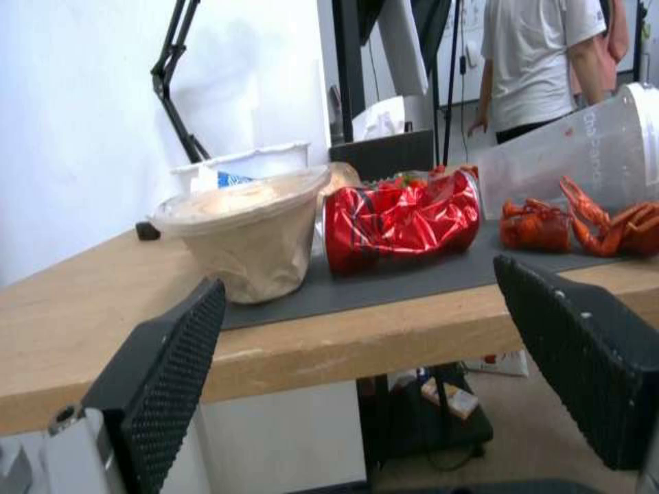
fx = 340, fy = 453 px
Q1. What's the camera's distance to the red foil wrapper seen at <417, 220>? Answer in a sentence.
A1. It's roughly 28.1 cm from the lens.

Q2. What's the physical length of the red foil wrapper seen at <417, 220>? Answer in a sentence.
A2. It comes to about 12.9 cm.

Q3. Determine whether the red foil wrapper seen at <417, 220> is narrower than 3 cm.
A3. No

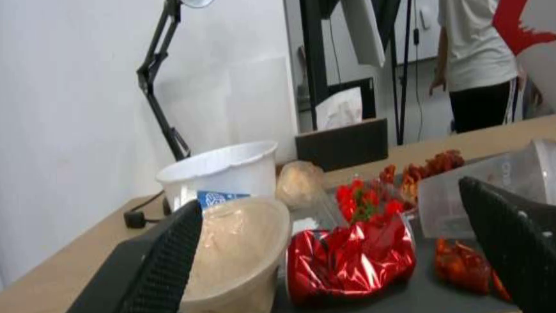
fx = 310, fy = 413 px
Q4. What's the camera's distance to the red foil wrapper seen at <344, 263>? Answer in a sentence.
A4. It's roughly 32.4 cm from the lens.

